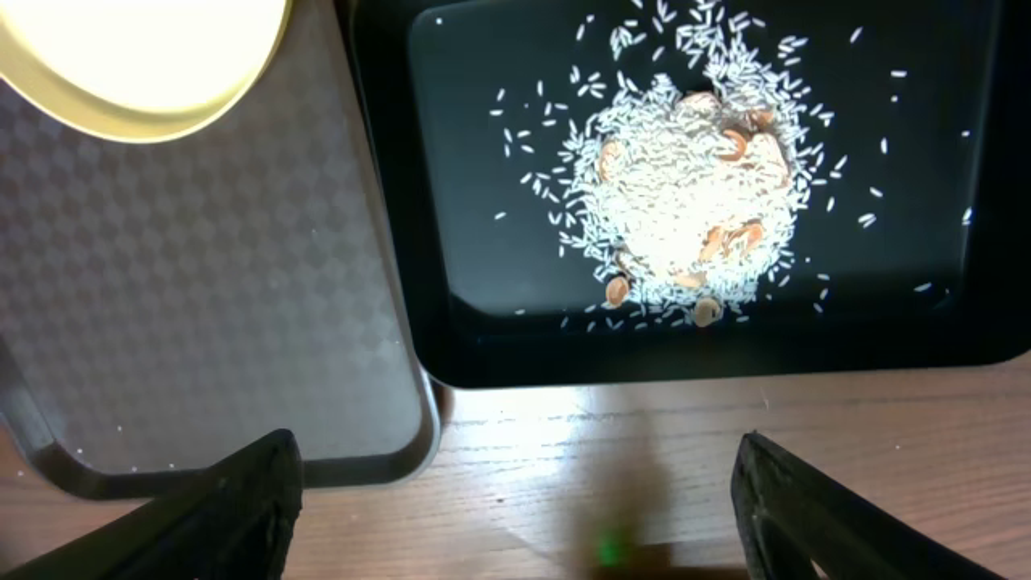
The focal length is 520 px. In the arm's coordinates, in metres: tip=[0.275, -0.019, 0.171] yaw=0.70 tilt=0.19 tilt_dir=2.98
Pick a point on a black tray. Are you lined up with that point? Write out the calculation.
Black tray: pixel (438, 50)
Going straight down, the gripper lands at: (556, 255)
Error right in the picture ≈ -0.058 m
Error up in the picture ≈ 0.097 m
Picture right, in the arm's axes = (cos(yaw), sin(yaw)) = (cos(0.70), sin(0.70)) = (0.765, 0.644)
Picture up, in the arm's axes = (-sin(yaw), cos(yaw)) = (-0.644, 0.765)
Move = error right × picture right + error up × picture up = -0.058 × (0.765, 0.644) + 0.097 × (-0.644, 0.765) = (-0.107, 0.037) m
Target = tip + move = (0.275, -0.019) + (-0.107, 0.037) = (0.168, 0.018) m
Length of the move = √((-0.107)² + 0.037²) = 0.113 m
Lined up (within 0.02 m)? 0.113 ≥ 0.02, so no
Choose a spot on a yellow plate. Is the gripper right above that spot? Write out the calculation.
Yellow plate: pixel (134, 66)
Going straight down, the gripper lands at: (556, 255)
Error right in the picture ≈ -0.221 m
Error up in the picture ≈ 0.093 m
Picture right, in the arm's axes = (cos(yaw), sin(yaw)) = (cos(0.70), sin(0.70)) = (0.765, 0.644)
Picture up, in the arm's axes = (-sin(yaw), cos(yaw)) = (-0.644, 0.765)
Move = error right × picture right + error up × picture up = -0.221 × (0.765, 0.644) + 0.093 × (-0.644, 0.765) = (-0.229, -0.071) m
Target = tip + move = (0.275, -0.019) + (-0.229, -0.071) = (0.046, -0.090) m
Length of the move = √((-0.229)² + (-0.071)²) = 0.240 m
Lined up (within 0.02 m)? 0.240 ≥ 0.02, so no
